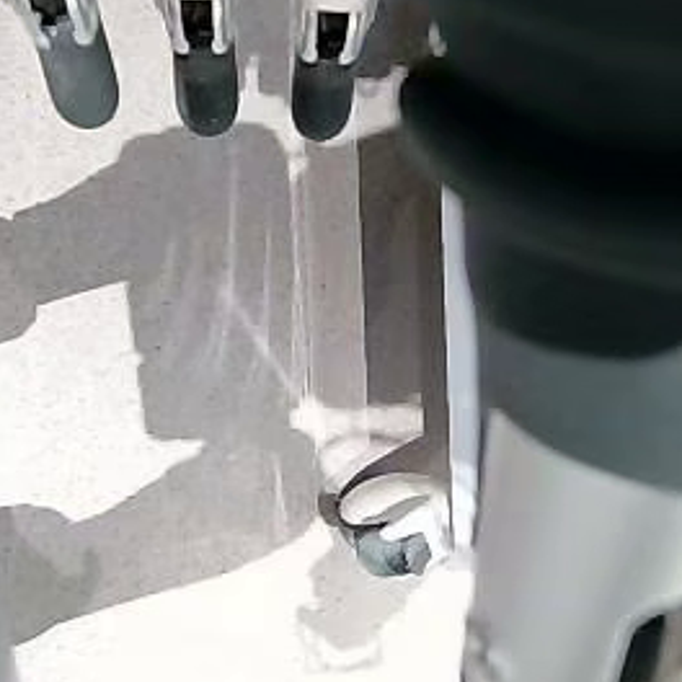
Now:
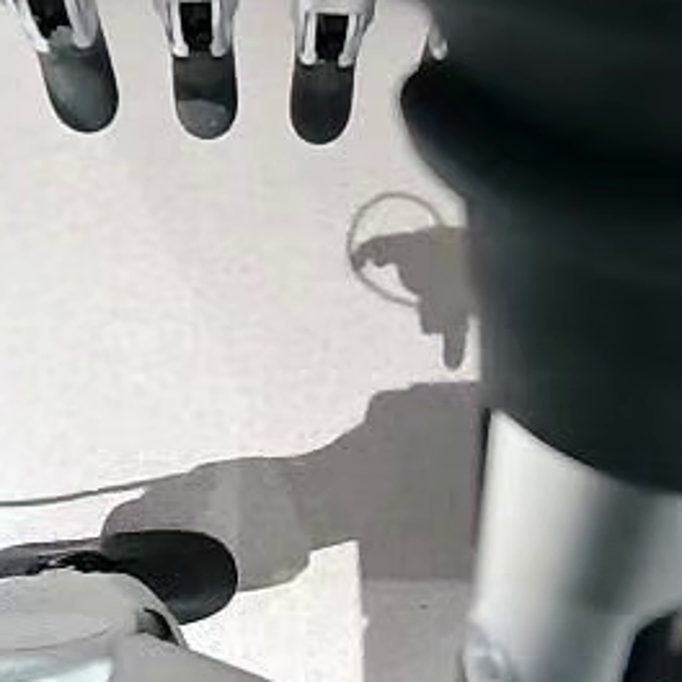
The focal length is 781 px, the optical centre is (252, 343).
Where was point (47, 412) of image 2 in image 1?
out of view
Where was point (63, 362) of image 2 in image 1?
out of view
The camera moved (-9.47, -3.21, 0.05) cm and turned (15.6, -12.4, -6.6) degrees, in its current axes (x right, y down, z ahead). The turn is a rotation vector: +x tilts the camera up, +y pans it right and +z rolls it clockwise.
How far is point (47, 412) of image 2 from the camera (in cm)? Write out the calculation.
Same point in image 1: out of view, so can't triangulate
Depth ≈ 63.1 cm
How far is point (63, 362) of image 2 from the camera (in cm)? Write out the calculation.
Same point in image 1: out of view, so can't triangulate
Depth ≈ 64.2 cm
